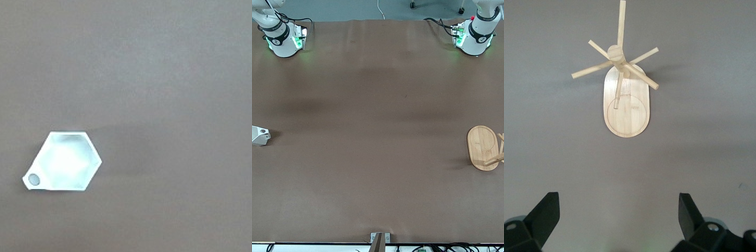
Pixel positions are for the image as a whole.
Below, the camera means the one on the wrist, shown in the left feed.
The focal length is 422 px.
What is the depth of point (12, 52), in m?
0.629
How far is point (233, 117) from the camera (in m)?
0.627
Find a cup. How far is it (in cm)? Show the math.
Location: (63, 163)
Opposite edges: (33, 161), (101, 161)
Size in pixels = 101 − 33 = 68 px
True size ≈ 10.6 cm
Distance = focal length × true size ÷ size in pixels = 422 × 10.6 ÷ 68 = 65.8 cm
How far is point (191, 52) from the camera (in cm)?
61.5
